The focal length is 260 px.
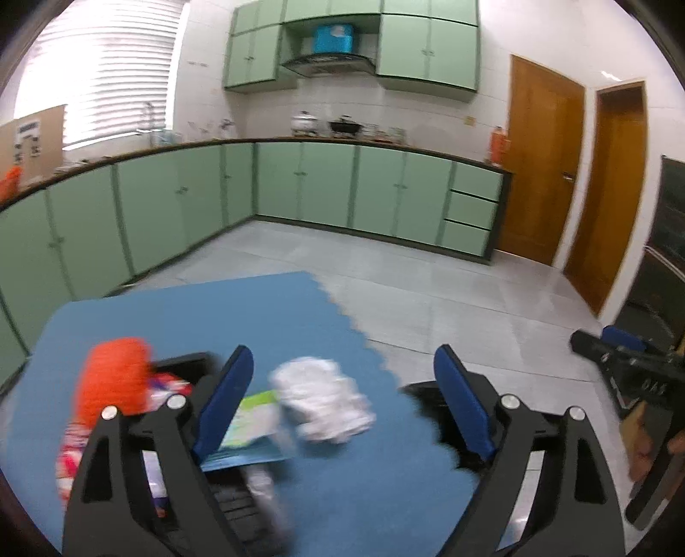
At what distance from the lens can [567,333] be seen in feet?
3.930

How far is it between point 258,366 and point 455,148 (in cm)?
250.8

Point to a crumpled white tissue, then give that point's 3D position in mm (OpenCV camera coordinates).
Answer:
(325, 399), at (-18, 104, 216)

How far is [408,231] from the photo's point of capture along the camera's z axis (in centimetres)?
203.4

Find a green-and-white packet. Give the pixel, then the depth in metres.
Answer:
(253, 423), 0.167 metres

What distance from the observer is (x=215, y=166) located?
168.0 centimetres

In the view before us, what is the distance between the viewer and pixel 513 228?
2.213m

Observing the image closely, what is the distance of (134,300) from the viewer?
35.7 cm

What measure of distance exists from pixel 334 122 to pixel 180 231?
59.61 inches

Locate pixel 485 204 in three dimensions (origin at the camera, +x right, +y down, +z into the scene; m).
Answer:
(1.069, -0.588, 1.735)

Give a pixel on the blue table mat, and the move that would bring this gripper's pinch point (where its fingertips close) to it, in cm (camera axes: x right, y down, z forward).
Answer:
[192, 325], offset (-22.1, 2.9, 20.1)

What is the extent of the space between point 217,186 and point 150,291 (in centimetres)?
170.7

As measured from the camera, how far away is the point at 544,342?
1126 mm

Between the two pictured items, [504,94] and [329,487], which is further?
[504,94]

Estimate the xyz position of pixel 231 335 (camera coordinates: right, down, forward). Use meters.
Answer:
(-0.153, 0.072, 0.327)

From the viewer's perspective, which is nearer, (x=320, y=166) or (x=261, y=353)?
(x=261, y=353)

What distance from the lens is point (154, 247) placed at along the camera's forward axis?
4.395ft

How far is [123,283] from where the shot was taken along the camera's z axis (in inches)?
45.88

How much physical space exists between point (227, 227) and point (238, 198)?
10.76 inches

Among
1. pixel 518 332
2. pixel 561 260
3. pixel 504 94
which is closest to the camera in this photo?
pixel 518 332
